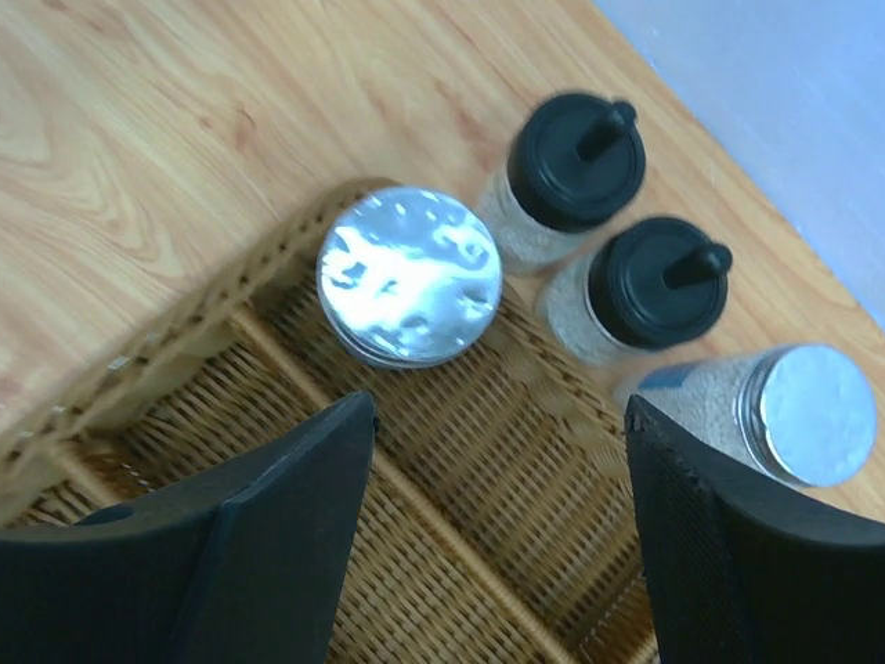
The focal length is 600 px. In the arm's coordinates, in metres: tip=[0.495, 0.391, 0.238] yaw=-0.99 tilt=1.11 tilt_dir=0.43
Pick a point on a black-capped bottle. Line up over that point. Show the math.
Black-capped bottle: pixel (569, 179)
Going straight down, the gripper lands at: (409, 436)
Offset right in the picture ≈ 0.054 m
Offset up in the picture ≈ 0.110 m
Picture right, in the arm's axes = (cos(yaw), sin(yaw)) = (cos(-0.99), sin(-0.99)) = (0.549, -0.836)
Picture up, in the arm's axes = (-sin(yaw), cos(yaw)) = (0.836, 0.549)
Move = offset right * picture right + offset up * picture up = 0.054 * (0.549, -0.836) + 0.110 * (0.836, 0.549) = (0.122, 0.015) m
New position = tip + move = (0.495, 0.391) + (0.122, 0.015) = (0.617, 0.406) m
Distance to move = sqrt(0.122^2 + 0.015^2) = 0.123 m
Lined up before the move (within 0.02 m)? 0.123 >= 0.02, so no
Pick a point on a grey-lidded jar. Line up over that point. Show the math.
Grey-lidded jar: pixel (411, 266)
Going straight down, the gripper lands at: (409, 436)
Offset right in the picture ≈ -0.018 m
Offset up in the picture ≈ 0.048 m
Picture right, in the arm's axes = (cos(yaw), sin(yaw)) = (cos(-0.99), sin(-0.99)) = (0.549, -0.836)
Picture up, in the arm's axes = (-sin(yaw), cos(yaw)) = (0.836, 0.549)
Move = offset right * picture right + offset up * picture up = -0.018 * (0.549, -0.836) + 0.048 * (0.836, 0.549) = (0.030, 0.041) m
New position = tip + move = (0.495, 0.391) + (0.030, 0.041) = (0.525, 0.432) m
Distance to move = sqrt(0.030^2 + 0.041^2) = 0.051 m
Lined up before the move (within 0.02 m)? 0.051 >= 0.02, so no
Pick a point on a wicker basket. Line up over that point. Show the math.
Wicker basket: pixel (533, 511)
Going straight down, the gripper lands at: (409, 436)
Offset right in the picture ≈ 0.074 m
Offset up in the picture ≈ -0.041 m
Picture right, in the arm's axes = (cos(yaw), sin(yaw)) = (cos(-0.99), sin(-0.99)) = (0.549, -0.836)
Picture up, in the arm's axes = (-sin(yaw), cos(yaw)) = (0.836, 0.549)
Move = offset right * picture right + offset up * picture up = 0.074 * (0.549, -0.836) + (-0.041) * (0.836, 0.549) = (0.006, -0.084) m
New position = tip + move = (0.495, 0.391) + (0.006, -0.084) = (0.501, 0.307) m
Distance to move = sqrt(0.006^2 + (-0.084)^2) = 0.084 m
Lined up before the move (within 0.02 m)? 0.084 >= 0.02, so no
